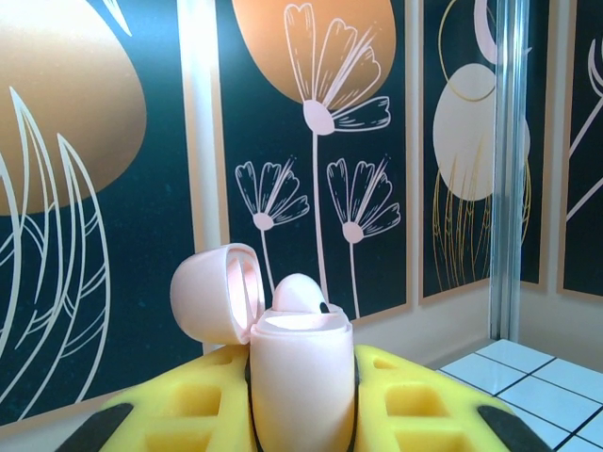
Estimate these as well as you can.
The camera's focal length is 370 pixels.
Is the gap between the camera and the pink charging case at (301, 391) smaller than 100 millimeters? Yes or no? yes
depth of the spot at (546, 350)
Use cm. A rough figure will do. Depth: 72 centimeters.
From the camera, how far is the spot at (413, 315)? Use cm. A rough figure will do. It's roughly 64 centimeters from the lens.
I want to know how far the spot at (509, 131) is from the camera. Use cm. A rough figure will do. I'd say 72 centimeters.
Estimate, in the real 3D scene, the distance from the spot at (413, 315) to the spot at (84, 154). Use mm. That's roughly 543 millimeters.
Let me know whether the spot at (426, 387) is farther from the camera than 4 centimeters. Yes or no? yes
